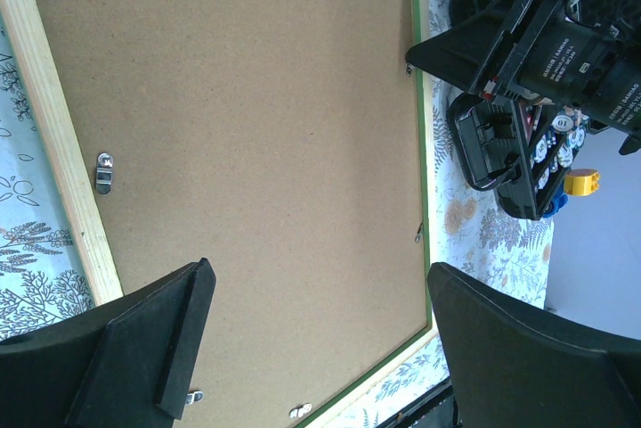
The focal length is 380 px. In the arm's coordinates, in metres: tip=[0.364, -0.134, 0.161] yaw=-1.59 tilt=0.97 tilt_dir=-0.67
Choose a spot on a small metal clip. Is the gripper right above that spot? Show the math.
Small metal clip: at (104, 171)
Going straight down, the gripper lands at: (182, 221)
Error right in the image: about -0.044 m
Error up in the image: about 0.034 m
Image right, in the arm's axes = (cos(yaw), sin(yaw)) = (cos(-1.59), sin(-1.59)) = (-0.019, -1.000)
Image up, in the arm's axes = (-sin(yaw), cos(yaw)) = (1.000, -0.019)
Move = error right * image right + error up * image up = -0.044 * (-0.019, -1.000) + 0.034 * (1.000, -0.019) = (0.035, 0.043) m
Target = tip + move = (0.364, -0.134) + (0.035, 0.043) = (0.399, -0.091) m
Length of the move = sqrt(0.035^2 + 0.043^2) = 0.055 m
Lined up (within 0.02 m)? 0.055 >= 0.02, so no
